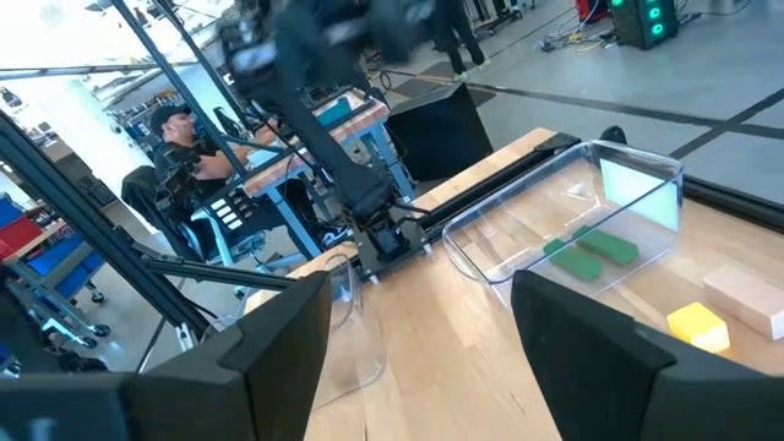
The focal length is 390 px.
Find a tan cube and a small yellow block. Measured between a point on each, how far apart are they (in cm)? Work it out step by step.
Tan cube: at (739, 292), depth ≈ 33.7 cm
Small yellow block: at (698, 326), depth ≈ 32.9 cm
Difference in the image plane ≈ 5.0 cm
Depth difference = 33.7 - 32.9 = 0.8 cm
Distance = sqrt(difference in the image plane^2 + depth difference^2) = sqrt(5.0^2 + 0.8^2) = 5.1 cm
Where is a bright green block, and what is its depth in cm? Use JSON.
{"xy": [572, 259], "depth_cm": 40.4}
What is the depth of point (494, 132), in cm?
292.8
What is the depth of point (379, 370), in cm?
49.9
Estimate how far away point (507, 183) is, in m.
0.719
